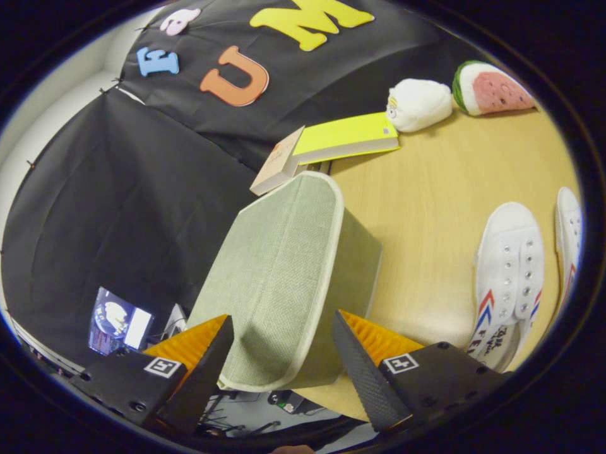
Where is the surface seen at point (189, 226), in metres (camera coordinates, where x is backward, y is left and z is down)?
(-0.882, 0.548, -0.005)

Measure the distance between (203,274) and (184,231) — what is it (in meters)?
0.275

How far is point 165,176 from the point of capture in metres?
0.797

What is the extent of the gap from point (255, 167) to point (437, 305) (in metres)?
1.038

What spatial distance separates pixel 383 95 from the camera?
1.546ft

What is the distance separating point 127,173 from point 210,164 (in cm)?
46.1

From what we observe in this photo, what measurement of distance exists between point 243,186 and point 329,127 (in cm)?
62.9

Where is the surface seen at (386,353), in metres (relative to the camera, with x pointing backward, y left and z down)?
(-0.079, -0.046, 0.074)

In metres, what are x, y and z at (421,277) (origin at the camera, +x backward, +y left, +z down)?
(-0.222, -0.156, 0.073)

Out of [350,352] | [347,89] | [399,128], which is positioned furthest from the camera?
[347,89]

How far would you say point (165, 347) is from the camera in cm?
7.1

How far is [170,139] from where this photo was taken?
0.778 meters

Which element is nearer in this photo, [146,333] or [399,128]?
[399,128]

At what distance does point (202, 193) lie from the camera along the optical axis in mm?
897

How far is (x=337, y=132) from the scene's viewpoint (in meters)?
0.453

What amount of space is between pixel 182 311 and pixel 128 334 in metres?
0.348

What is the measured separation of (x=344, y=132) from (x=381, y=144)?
0.107m

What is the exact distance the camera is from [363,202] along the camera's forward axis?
1.302ft

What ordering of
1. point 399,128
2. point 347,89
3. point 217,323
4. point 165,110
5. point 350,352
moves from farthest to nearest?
point 165,110, point 347,89, point 399,128, point 217,323, point 350,352

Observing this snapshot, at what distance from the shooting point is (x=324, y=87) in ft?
1.709

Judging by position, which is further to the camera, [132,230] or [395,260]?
[132,230]

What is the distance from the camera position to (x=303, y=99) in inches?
23.29

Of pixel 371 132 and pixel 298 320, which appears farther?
pixel 371 132
